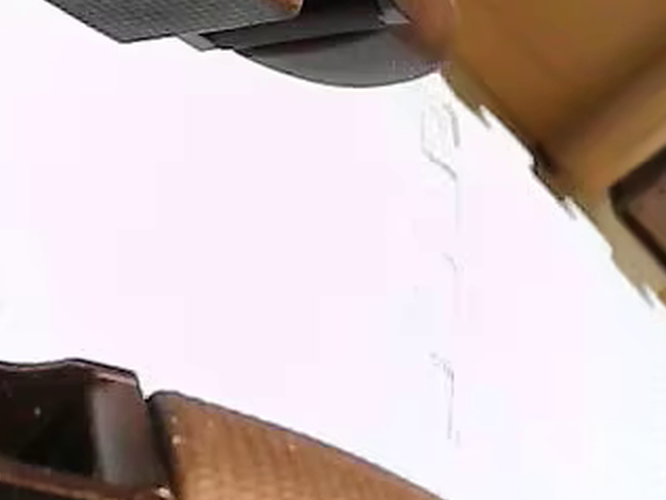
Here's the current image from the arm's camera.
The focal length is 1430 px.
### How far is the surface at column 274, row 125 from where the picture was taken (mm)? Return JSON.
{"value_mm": 421}

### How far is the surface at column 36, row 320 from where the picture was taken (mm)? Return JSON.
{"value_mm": 287}

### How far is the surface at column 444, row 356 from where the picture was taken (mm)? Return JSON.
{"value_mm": 418}

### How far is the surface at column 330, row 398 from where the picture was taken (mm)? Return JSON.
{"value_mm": 357}

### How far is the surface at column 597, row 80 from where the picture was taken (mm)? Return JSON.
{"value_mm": 2779}

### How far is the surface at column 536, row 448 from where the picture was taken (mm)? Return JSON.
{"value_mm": 433}

